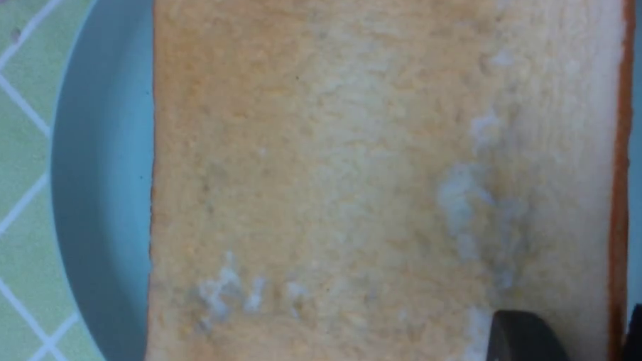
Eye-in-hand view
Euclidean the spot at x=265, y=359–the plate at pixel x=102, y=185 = 9.2 cm
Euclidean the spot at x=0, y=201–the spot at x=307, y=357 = 13.5 cm
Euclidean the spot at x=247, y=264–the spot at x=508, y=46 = 7.0 cm
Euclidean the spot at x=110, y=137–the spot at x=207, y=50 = 7.6 cm
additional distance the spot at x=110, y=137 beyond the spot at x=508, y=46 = 8.6 cm
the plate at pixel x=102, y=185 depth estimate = 20.2 cm
